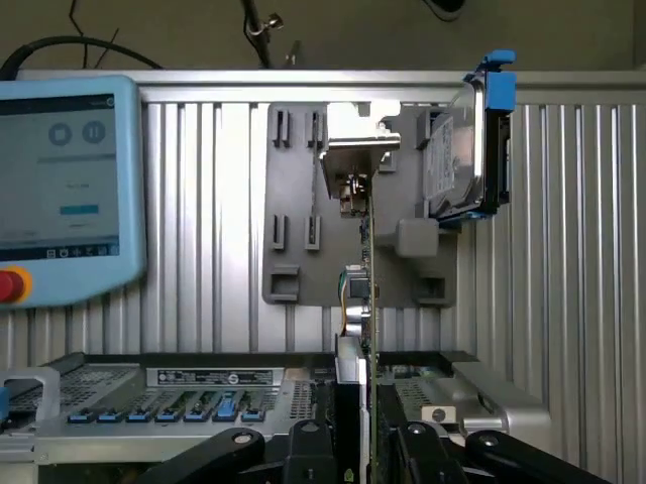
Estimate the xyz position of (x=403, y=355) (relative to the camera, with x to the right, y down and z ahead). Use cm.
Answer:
(8.5, 11.4, 41.5)

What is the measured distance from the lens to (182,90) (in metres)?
0.434

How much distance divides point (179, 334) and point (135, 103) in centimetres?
24.3

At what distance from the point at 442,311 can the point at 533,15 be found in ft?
4.309

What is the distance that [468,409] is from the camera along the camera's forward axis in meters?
0.288

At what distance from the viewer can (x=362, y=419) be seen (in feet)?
0.422

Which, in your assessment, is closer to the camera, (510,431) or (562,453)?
(510,431)

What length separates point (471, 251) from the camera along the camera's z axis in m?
0.434

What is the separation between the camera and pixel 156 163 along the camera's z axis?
0.430m

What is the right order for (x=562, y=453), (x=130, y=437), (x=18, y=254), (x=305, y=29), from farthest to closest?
(x=305, y=29), (x=562, y=453), (x=18, y=254), (x=130, y=437)

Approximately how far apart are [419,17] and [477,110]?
3.953ft

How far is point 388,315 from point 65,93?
40.3cm

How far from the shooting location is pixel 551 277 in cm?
43.4

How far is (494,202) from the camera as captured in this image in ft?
0.918

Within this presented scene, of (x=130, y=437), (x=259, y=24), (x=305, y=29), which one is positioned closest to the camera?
(x=130, y=437)

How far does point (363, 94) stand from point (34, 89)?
1.108 feet

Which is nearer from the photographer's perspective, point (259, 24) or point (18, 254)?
point (18, 254)

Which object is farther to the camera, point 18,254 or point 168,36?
point 168,36

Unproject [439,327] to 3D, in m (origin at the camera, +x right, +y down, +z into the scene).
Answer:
(0.128, 0.088, 0.432)

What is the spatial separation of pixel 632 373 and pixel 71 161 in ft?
2.090

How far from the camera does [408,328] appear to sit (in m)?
0.431

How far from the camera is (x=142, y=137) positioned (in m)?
0.431

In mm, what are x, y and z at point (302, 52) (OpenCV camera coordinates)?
(-64, -619, 1260)
